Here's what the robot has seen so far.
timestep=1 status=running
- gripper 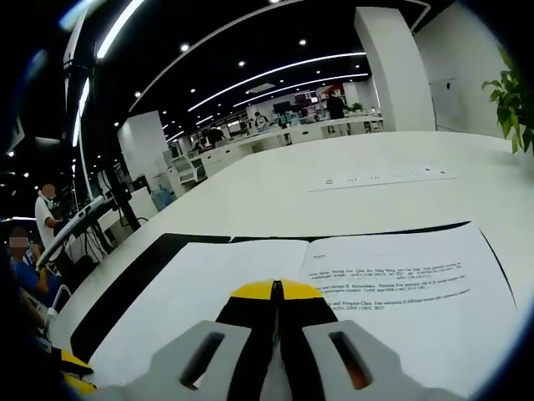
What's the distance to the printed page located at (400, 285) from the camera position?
9.1cm.
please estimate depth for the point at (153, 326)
11.1cm.
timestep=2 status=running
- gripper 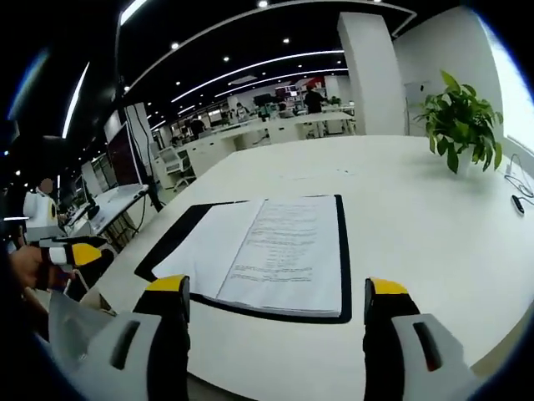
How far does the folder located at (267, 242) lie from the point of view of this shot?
32.9cm.
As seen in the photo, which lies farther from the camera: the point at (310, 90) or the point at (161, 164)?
The point at (310, 90).
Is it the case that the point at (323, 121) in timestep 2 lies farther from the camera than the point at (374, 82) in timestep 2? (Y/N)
Y.
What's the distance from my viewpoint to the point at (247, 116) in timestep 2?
531.3cm.
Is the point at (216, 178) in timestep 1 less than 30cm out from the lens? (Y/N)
N.
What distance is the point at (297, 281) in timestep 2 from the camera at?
23.6cm.
